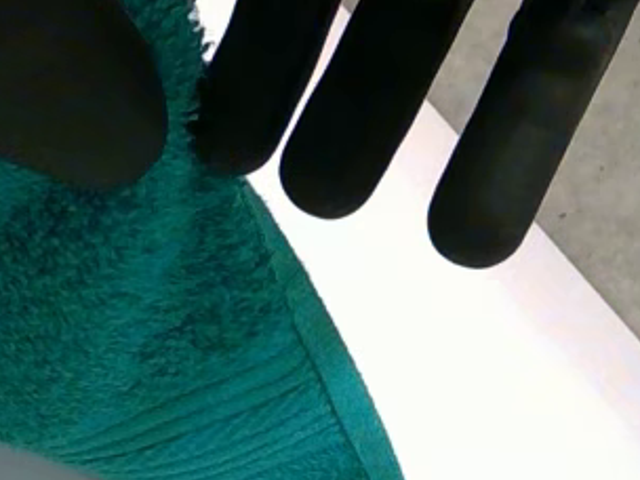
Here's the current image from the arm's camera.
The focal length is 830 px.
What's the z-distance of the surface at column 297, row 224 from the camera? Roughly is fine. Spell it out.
Three hundred fifty-seven millimetres
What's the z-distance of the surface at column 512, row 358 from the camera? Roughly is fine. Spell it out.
Four hundred thirty-eight millimetres
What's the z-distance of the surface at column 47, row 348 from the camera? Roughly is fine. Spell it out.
One hundred fifty-nine millimetres
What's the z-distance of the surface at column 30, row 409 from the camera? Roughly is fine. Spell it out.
One hundred seventy millimetres
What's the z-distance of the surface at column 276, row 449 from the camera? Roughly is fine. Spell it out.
One hundred eighty-eight millimetres
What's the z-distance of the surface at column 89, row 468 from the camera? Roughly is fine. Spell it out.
One hundred ninety millimetres
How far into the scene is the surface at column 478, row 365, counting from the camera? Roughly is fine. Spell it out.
Three hundred ninety-nine millimetres
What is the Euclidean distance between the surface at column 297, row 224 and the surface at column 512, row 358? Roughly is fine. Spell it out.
One hundred fifty-one millimetres
